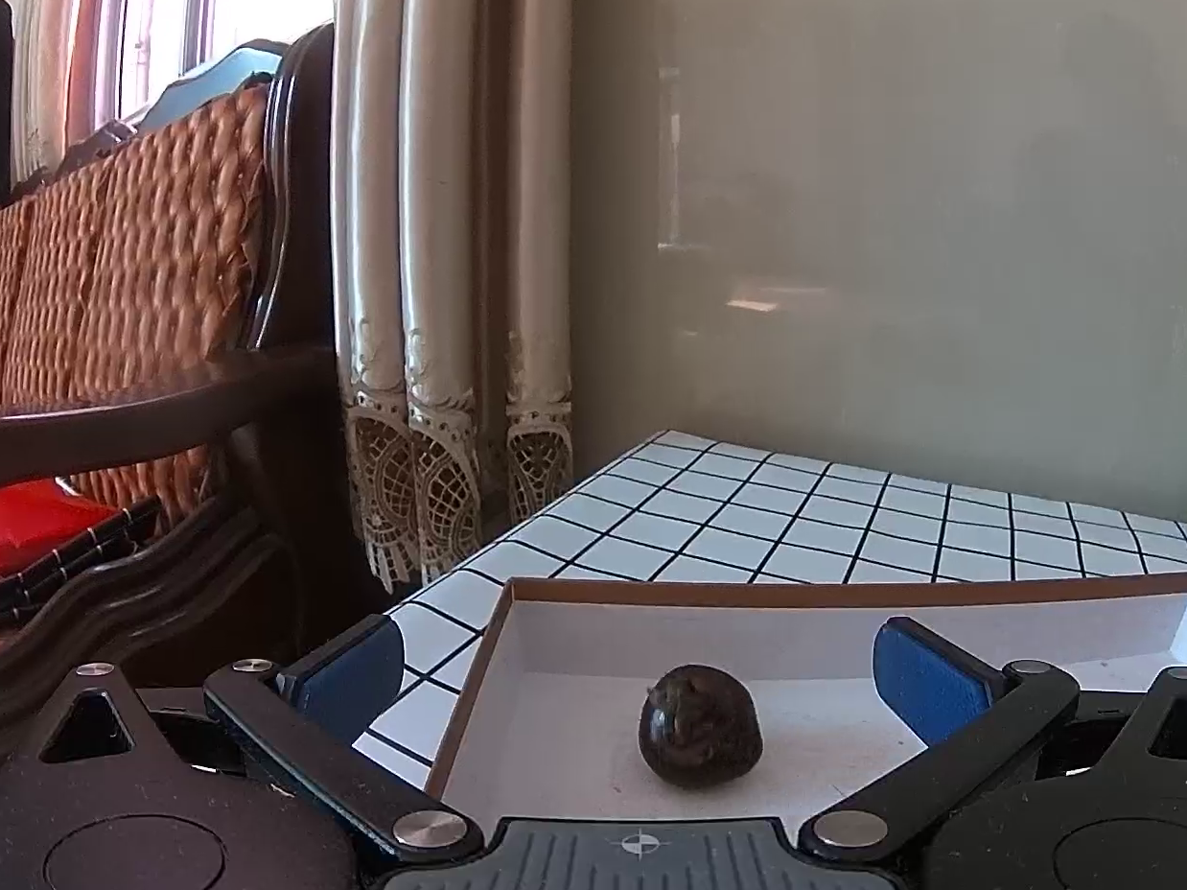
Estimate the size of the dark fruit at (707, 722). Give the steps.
Actual size ≈ 4.2 cm
Edge pixels: (638, 740), (755, 711)
Size in the image = √((755 − 638)² + (740 − 711)²) = 121 px
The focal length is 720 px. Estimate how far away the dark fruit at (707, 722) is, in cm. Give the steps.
Distance from the camera = focal length × actual size ÷ size in the image = 720 × 4.2 ÷ 121 = 25.0 cm
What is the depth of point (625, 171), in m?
0.59
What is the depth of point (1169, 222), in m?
0.41
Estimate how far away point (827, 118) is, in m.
0.51
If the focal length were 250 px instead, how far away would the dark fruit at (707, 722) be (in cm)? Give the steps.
Distance from the camera = focal length × actual size ÷ size in the image = 250 × 4.2 ÷ 121 = 8.7 cm
